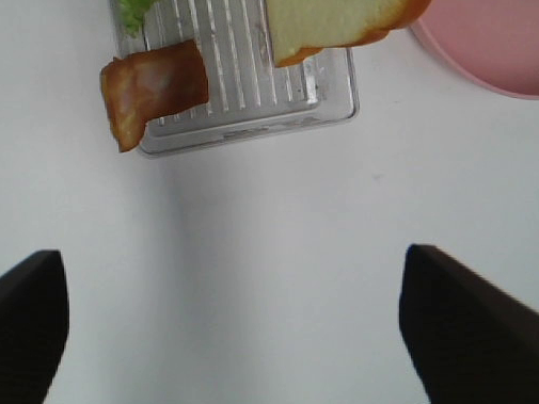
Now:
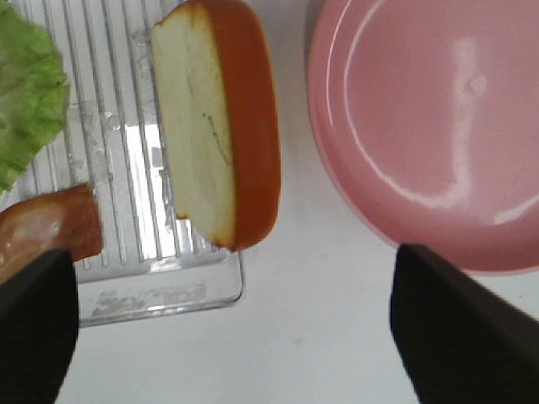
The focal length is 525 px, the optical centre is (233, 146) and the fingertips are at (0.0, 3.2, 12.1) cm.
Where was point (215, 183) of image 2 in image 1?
out of view
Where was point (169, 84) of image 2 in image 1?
out of view
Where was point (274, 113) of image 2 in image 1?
out of view
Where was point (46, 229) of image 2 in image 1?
[157, 82]
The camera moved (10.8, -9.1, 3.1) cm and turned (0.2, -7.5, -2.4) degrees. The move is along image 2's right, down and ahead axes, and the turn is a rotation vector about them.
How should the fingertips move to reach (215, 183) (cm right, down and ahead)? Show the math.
In image 1: out of view, so can't triangulate
Estimated depth ≈ 20.4 cm
Right of the camera = (x − centre x) × depth ÷ focal length = (215 − 233) × 20.4 ÷ 525 = -0.7 cm
Down from the camera = (y − centre y) × depth ÷ focal length = (183 − 146) × 20.4 ÷ 525 = 1.4 cm
Offset = (right, down, depth) − fingertips = (-0.7, 1.4, 20.4) − (0.0, 3.2, 12.1) = (-0.7, -1.8, 8.3) cm
Between the fingers? no
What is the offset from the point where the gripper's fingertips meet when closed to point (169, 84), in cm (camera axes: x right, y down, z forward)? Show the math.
In image 1: out of view, so can't triangulate
Estimated depth ≈ 27.0 cm
Right of the camera = (x − centre x) × depth ÷ focal length = (169 − 233) × 27.0 ÷ 525 = -3.3 cm
Down from the camera = (y − centre y) × depth ÷ focal length = (84 − 146) × 27.0 ÷ 525 = -3.2 cm
Offset = (right, down, depth) − fingertips = (-3.3, -3.2, 27.0) − (0.0, 3.2, 12.1) = (-3.3, -6.4, 14.9) cm
Between the fingers? no
